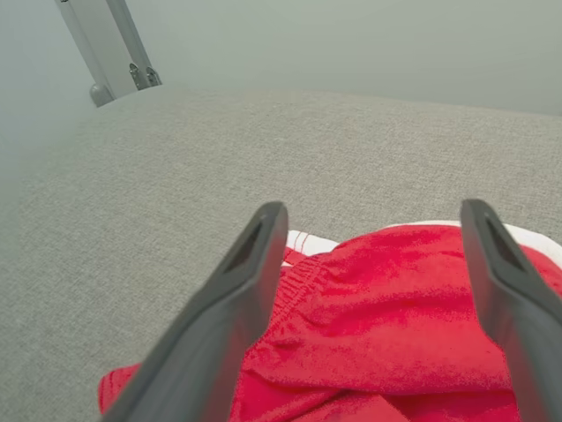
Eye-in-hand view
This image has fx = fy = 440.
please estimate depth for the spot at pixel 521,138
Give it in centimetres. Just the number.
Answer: 31.6
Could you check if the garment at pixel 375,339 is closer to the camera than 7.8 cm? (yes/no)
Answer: no
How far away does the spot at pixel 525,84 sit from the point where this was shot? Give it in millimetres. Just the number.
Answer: 550
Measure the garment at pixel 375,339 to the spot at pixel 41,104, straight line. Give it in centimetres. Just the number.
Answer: 85.7
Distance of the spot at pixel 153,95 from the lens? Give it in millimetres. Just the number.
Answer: 560
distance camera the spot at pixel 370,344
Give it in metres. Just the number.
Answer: 0.164
